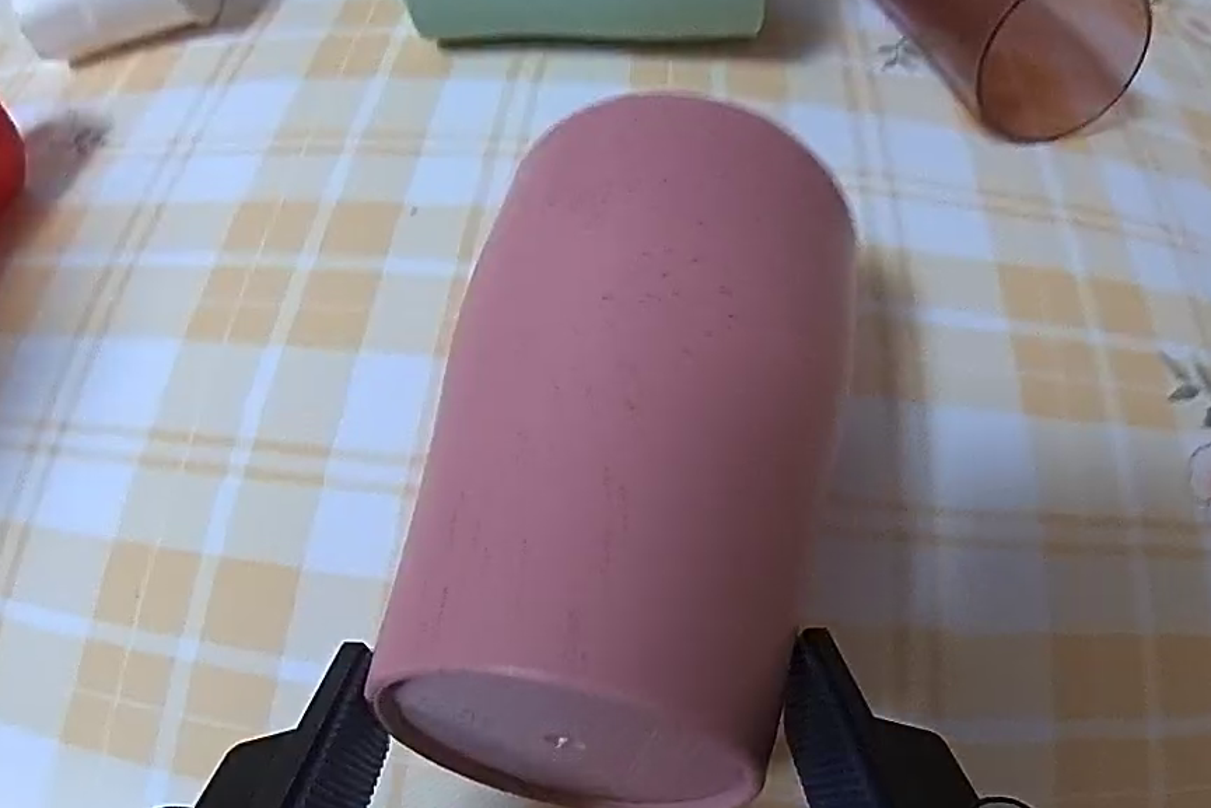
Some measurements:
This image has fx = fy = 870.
<question>Suppose the red cup located at <1032, 24> leans over sideways onto the pink cup located at <590, 619>. Which side of the red cup located at <1032, 24> should be propped, right or left, camera's view?</question>
<answer>Left.</answer>
<question>If objects are stored in an array ordered by image column, with index 0 at the left, which gets the last index: the red cup located at <1032, 24> or the pink cup located at <590, 619>?</question>
<answer>The red cup.</answer>
